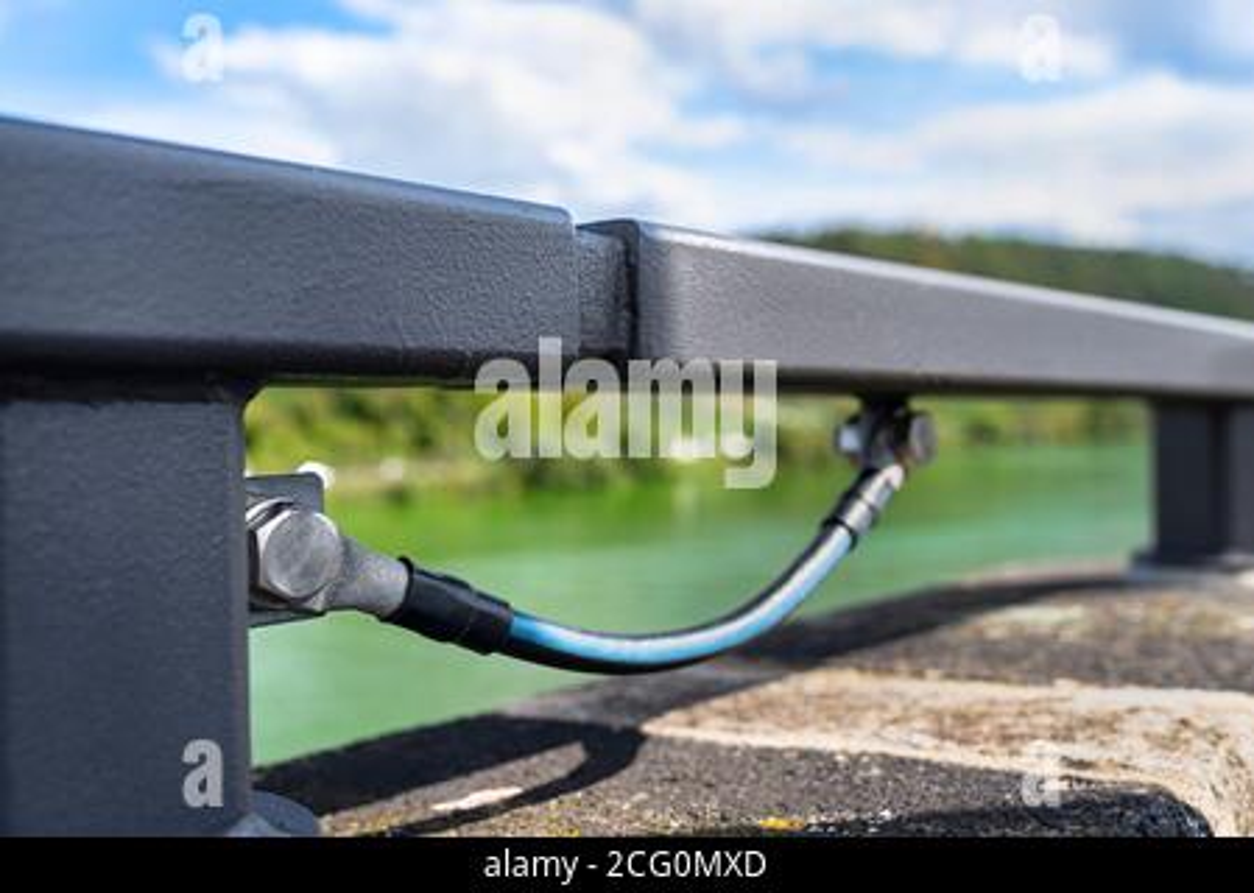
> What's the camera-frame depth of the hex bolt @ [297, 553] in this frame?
530 mm.
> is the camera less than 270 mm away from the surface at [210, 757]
No.
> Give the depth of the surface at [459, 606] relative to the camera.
564 mm.
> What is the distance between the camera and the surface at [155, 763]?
502 mm.
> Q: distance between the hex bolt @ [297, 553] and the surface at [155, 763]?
56 mm.
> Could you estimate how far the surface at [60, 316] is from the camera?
477 mm.
